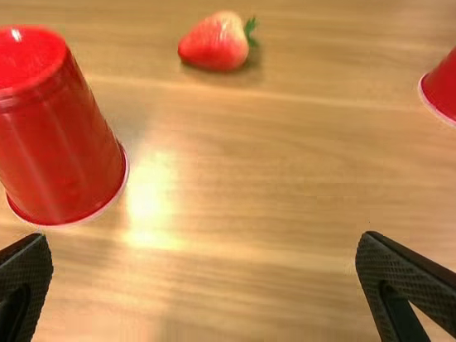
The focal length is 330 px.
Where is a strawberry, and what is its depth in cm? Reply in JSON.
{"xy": [218, 41], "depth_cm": 31.5}
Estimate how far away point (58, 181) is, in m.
0.205
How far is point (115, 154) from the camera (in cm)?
24.4
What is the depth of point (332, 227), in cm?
23.5
